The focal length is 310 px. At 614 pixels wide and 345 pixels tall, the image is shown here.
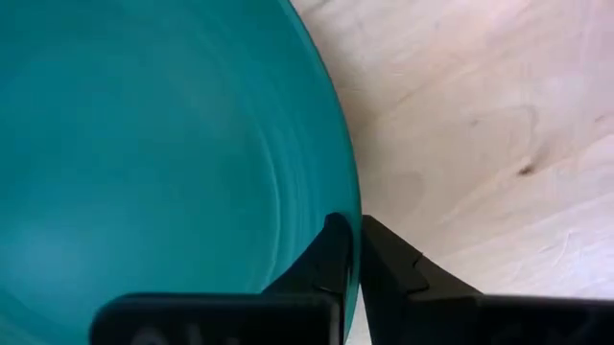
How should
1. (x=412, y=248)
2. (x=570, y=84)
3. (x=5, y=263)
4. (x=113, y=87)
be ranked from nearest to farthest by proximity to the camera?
(x=412, y=248) → (x=570, y=84) → (x=113, y=87) → (x=5, y=263)

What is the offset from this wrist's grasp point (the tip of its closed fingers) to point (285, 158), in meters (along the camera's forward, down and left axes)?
(0.008, -0.026, 0.019)

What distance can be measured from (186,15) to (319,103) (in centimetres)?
5.7

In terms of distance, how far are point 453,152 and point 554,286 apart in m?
0.063

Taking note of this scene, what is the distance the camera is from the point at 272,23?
107 mm

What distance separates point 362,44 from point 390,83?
0.017 m

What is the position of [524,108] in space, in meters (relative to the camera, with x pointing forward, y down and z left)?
(0.101, -0.022, -0.070)

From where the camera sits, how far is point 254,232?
12.8 cm

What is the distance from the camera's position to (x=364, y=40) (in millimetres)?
106

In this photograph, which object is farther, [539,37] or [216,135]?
[216,135]

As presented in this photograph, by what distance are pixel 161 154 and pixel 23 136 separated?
62 millimetres

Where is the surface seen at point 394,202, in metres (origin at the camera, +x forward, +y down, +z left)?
(0.118, 0.010, -0.032)

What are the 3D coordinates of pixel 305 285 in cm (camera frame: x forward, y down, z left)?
(6.0, 2.1, 0.1)

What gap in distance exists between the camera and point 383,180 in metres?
0.117

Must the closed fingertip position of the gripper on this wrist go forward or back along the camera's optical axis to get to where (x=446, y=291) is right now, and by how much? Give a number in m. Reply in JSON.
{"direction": "back", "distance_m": 0.053}

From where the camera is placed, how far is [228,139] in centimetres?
12.0

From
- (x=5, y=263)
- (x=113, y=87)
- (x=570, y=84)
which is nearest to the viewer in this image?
(x=570, y=84)

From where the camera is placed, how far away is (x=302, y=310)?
0.124 feet

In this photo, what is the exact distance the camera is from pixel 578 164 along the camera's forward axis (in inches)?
3.99

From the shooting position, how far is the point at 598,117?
9.7 centimetres

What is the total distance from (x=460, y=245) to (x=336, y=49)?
3.38 inches

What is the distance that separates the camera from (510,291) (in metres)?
0.117

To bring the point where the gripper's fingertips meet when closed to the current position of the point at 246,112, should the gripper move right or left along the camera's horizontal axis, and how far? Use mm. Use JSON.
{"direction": "left", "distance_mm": 34}

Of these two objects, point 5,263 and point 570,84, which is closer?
point 570,84

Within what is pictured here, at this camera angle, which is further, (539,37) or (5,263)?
(5,263)

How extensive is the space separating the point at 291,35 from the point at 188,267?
10.5 centimetres

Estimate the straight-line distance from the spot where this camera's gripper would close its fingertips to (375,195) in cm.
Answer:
2.1
